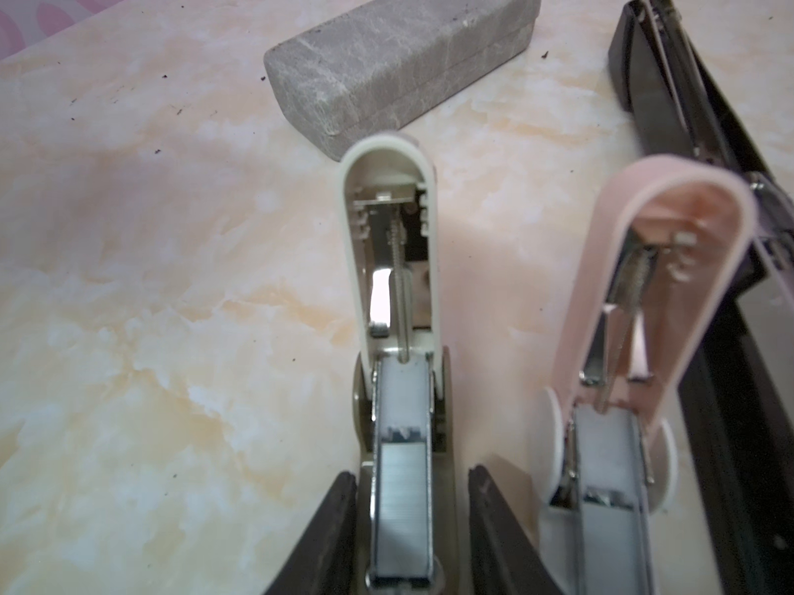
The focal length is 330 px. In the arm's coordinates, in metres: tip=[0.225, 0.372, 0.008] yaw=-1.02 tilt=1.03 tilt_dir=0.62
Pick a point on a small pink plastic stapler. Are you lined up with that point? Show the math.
Small pink plastic stapler: at (677, 179)
Going straight down, the gripper lands at: (405, 488)
Offset right in the image ≈ 0.054 m
Offset up in the image ≈ 0.038 m
Image right, in the arm's axes = (cos(yaw), sin(yaw)) = (cos(-1.02), sin(-1.02)) = (0.523, -0.852)
Image up, in the arm's axes = (-sin(yaw), cos(yaw)) = (0.852, 0.523)
Move = offset right · image right + offset up · image up = 0.054 · (0.523, -0.852) + 0.038 · (0.852, 0.523) = (0.061, -0.026) m
New position = tip + move = (0.225, 0.372) + (0.061, -0.026) = (0.286, 0.346) m
Length of the move = √(0.061² + (-0.026)²) = 0.066 m
Lined up (within 0.02 m)? 0.066 ≥ 0.02, so no
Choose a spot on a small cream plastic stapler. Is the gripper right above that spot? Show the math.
Small cream plastic stapler: at (383, 149)
Going straight down, the gripper lands at: (405, 488)
Offset right in the image ≈ 0.003 m
Offset up in the image ≈ 0.053 m
Image right, in the arm's axes = (cos(yaw), sin(yaw)) = (cos(-1.02), sin(-1.02)) = (0.523, -0.852)
Image up, in the arm's axes = (-sin(yaw), cos(yaw)) = (0.852, 0.523)
Move = offset right · image right + offset up · image up = 0.003 · (0.523, -0.852) + 0.053 · (0.852, 0.523) = (0.047, 0.025) m
New position = tip + move = (0.225, 0.372) + (0.047, 0.025) = (0.272, 0.397) m
Length of the move = √(0.047² + 0.025²) = 0.053 m
Lined up (within 0.02 m)? 0.053 ≥ 0.02, so no
